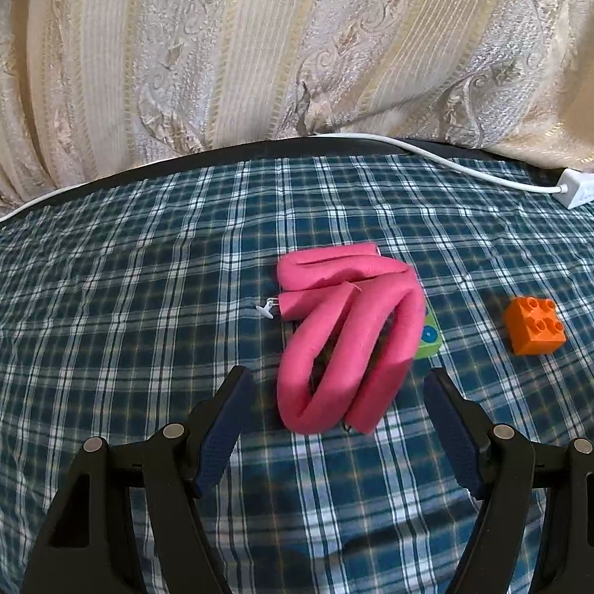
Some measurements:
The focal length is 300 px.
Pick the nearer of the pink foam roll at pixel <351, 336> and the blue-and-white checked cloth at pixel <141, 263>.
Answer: The pink foam roll.
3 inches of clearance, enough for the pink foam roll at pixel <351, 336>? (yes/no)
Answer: Yes.
